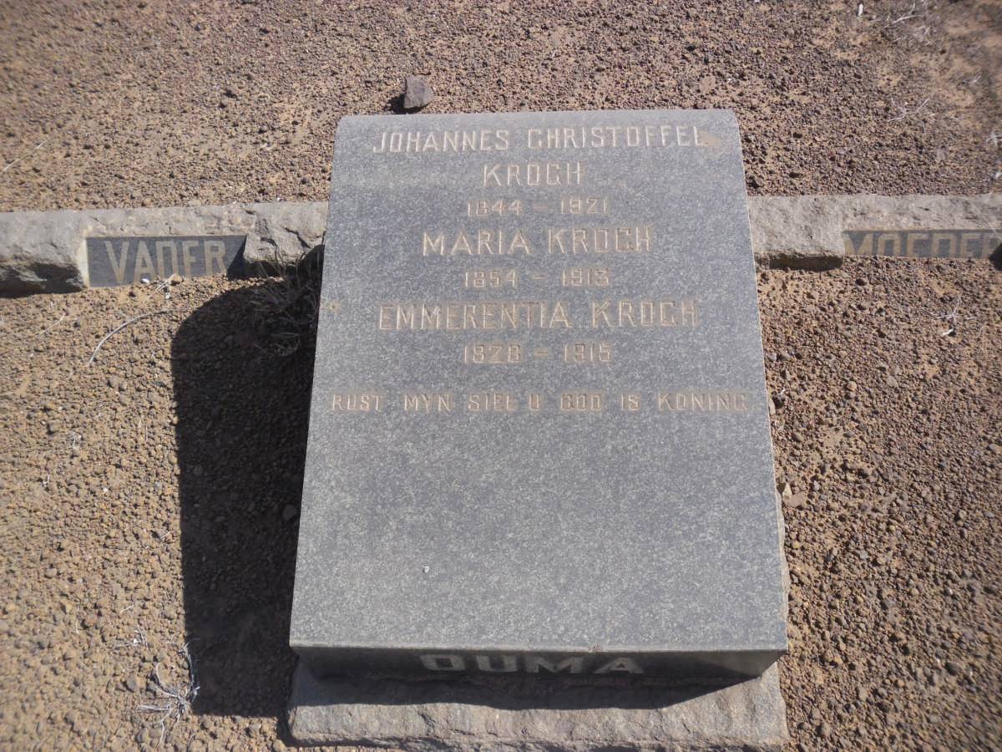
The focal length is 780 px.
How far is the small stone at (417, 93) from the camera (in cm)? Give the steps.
Edge pixels: (413, 75), (413, 112)
Real size ≈ 10.3 cm
Size in the image = 112 - 75 = 37 px
Depth = focal length × real size / size in the image = 780 × 10.3 / 37 = 217.1 cm
